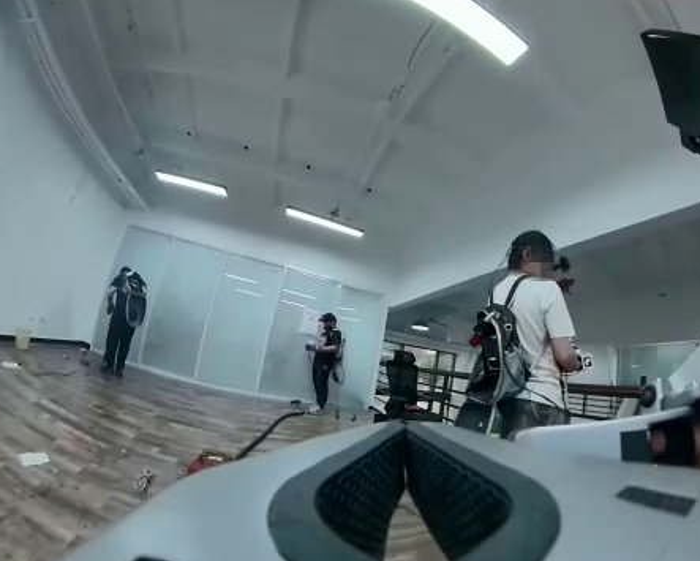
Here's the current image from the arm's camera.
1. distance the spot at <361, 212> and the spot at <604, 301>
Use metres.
5.39 meters
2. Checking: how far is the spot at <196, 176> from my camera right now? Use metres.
4.39 meters
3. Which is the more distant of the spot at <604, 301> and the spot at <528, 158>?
the spot at <604, 301>
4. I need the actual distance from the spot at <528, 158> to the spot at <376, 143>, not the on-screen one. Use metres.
1.99 meters
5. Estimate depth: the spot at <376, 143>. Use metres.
3.12 meters
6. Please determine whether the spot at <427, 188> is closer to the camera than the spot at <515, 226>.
no
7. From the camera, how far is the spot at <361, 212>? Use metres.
4.66 meters
